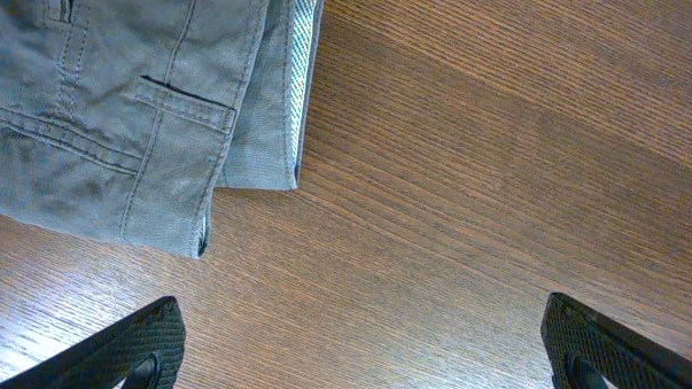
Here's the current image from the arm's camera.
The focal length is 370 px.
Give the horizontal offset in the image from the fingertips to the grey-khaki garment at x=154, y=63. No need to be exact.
left: 97 millimetres
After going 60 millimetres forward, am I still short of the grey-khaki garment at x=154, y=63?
yep
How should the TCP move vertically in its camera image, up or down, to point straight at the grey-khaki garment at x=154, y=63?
up
